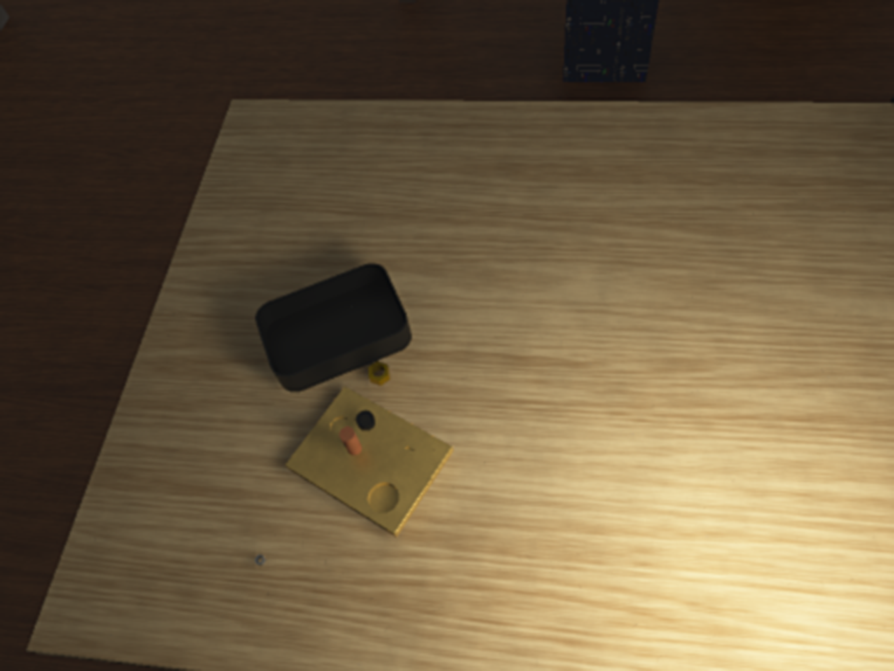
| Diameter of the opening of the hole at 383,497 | 4.5 cm |
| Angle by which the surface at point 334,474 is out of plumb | 90 degrees |
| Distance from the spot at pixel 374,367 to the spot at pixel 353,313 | 12.0 cm |
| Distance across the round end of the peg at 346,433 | 2.2 cm |
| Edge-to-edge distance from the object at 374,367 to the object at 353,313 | 1.0 cm |
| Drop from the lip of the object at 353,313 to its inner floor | 5.0 cm |
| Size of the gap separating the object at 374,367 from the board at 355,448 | 3.1 cm |
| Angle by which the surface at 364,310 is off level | 0 degrees |
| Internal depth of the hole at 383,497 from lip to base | 1.0 cm |
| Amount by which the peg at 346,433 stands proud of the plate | 5.4 cm |
